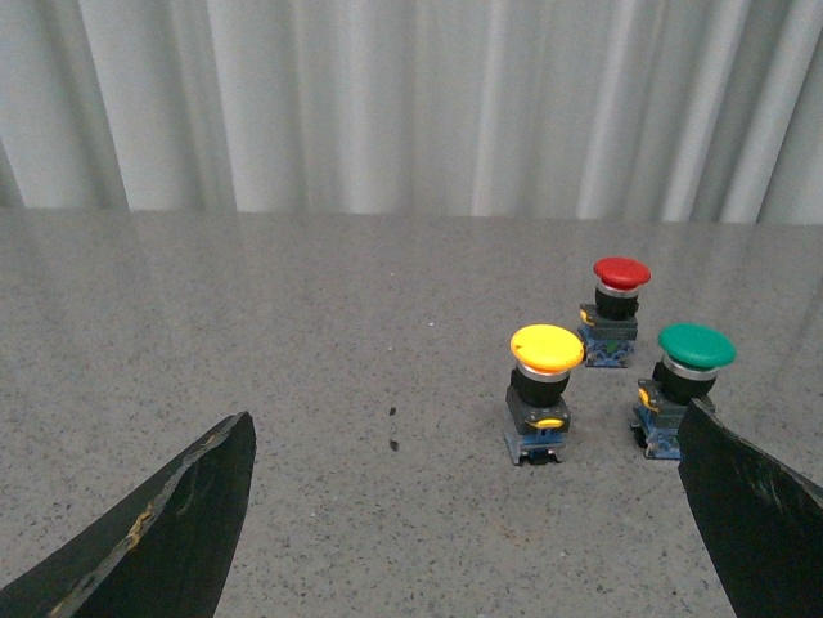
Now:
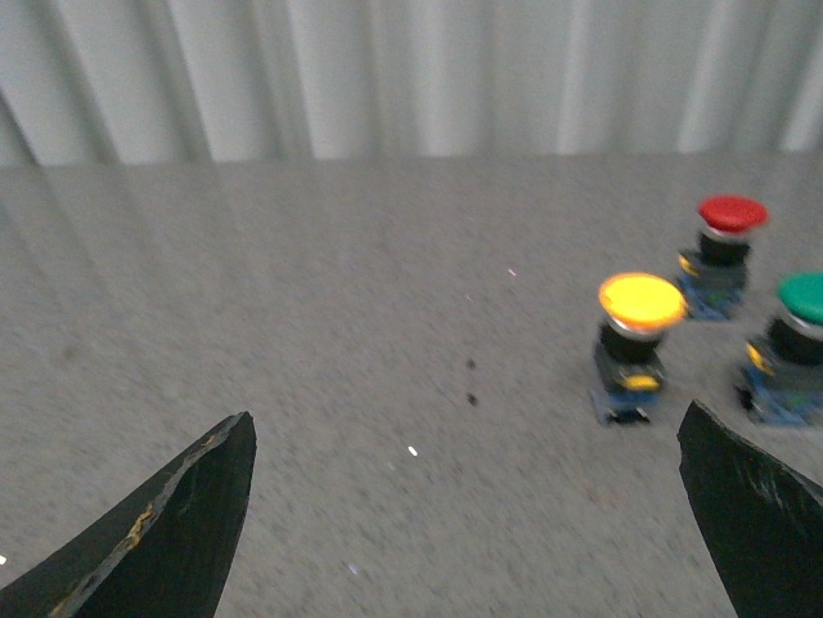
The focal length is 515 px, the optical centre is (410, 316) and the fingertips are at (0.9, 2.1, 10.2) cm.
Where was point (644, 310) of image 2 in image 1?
[549, 356]
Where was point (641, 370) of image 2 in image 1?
[549, 412]
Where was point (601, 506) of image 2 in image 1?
[516, 543]
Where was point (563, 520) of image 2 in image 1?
[482, 559]
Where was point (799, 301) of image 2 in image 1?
[676, 348]
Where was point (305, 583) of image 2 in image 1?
out of view
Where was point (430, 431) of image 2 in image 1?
[352, 478]
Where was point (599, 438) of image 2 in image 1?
[514, 478]
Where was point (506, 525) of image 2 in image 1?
[427, 567]
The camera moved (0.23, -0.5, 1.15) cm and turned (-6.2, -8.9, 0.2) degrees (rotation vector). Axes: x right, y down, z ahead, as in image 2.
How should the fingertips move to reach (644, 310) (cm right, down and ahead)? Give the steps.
In image 1: (549, 356)
Lens distortion: small
Without the rotation = (549, 356) rotated by (6.2, 8.9, -0.2) degrees = (639, 300)
Parallax in y = 300 - 310 = -10 px
Pixels from centre = 300 - 316 = -16 px
Depth = (focal length * move down - pixels from centre * move ahead) / parallax = (515 * (-0.5) - (-16) * 1.15) / (-10) = (-257.5 - (-18.4)) / (-10) = -239.1 / (-10) = 23.9 cm
Right of the camera = (x - centre x) * depth / focal length = (644 - 410) * 23.9 / 515 = 10.9 cm
Down from the camera = (y - centre y) * depth / focal length = (310 - 316) * 23.9 / 515 = -0.3 cm
From the fingertips = (right, down, depth) - fingertips = (10.9, -0.3, 23.9) - (0.9, 2.1, 10.2) = (10.0, -2.4, 13.7) cm
Between the fingers? no
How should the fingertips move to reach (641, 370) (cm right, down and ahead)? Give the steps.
In image 1: (549, 412)
Lens distortion: small, but the shift is too small to rely on once the turn is undone
Depth by eye: about 25.6 cm
Right of the camera = (x - centre x) * depth / focal length = (641 - 410) * 25.6 / 515 = 11.5 cm
Down from the camera = (y - centre y) * depth / focal length = (370 - 316) * 25.6 / 515 = 2.7 cm
From the fingertips = (right, down, depth) - fingertips = (11.5, 2.7, 25.6) - (0.9, 2.1, 10.2) = (10.6, 0.6, 15.4) cm
Between the fingers? no
